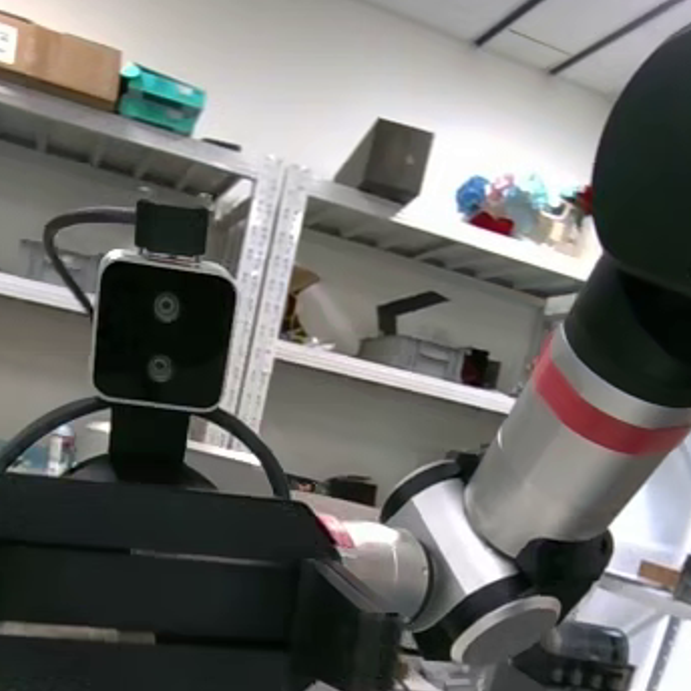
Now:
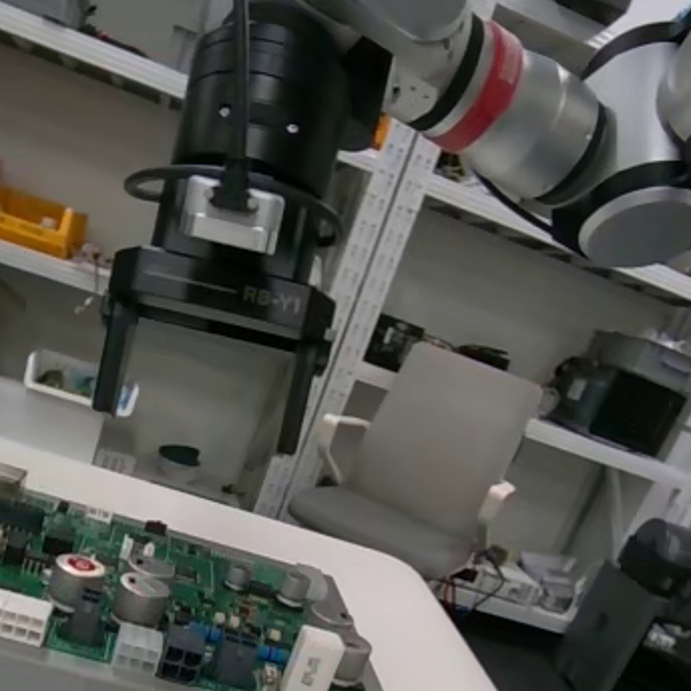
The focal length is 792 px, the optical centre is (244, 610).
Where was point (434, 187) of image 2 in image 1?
[282, 351]
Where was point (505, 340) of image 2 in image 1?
[367, 466]
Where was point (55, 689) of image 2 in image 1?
out of view
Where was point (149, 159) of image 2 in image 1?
[11, 352]
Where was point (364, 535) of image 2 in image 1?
hidden
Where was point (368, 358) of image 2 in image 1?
hidden
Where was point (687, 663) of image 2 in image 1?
out of view
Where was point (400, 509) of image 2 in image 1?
hidden
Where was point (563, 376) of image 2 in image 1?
hidden
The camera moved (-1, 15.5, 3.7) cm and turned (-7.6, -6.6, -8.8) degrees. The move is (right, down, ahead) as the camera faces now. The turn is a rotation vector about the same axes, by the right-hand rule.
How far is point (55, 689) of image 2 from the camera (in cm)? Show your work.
Same point in image 1: out of view, so can't triangulate
Depth ≈ 23.9 cm
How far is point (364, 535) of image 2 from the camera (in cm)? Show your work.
Same point in image 1: hidden, so can't triangulate
Depth ≈ 215.0 cm
